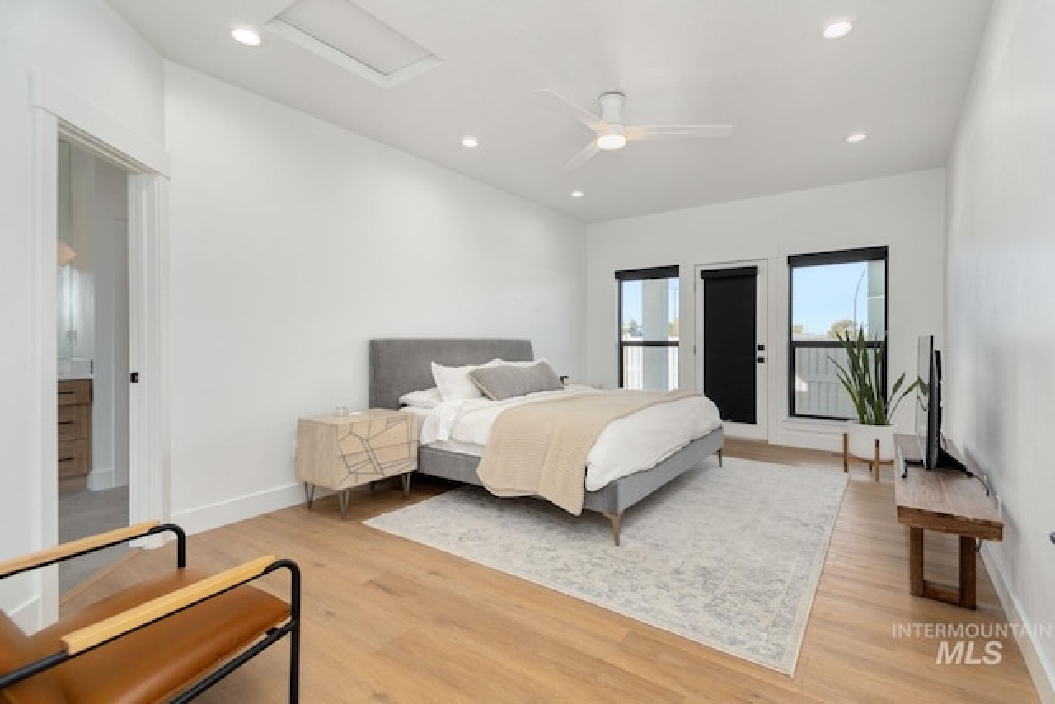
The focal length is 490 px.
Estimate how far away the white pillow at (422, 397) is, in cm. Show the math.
Endpoints: (399, 404), (441, 396)
Actual size ~ 34.3 cm
Apparent size = sqrt((441 - 399)**2 + (404 - 396)**2) = 43 px
Depth = focal length * actual size / apparent size = 490 * 34.3 / 43 = 390.9 cm
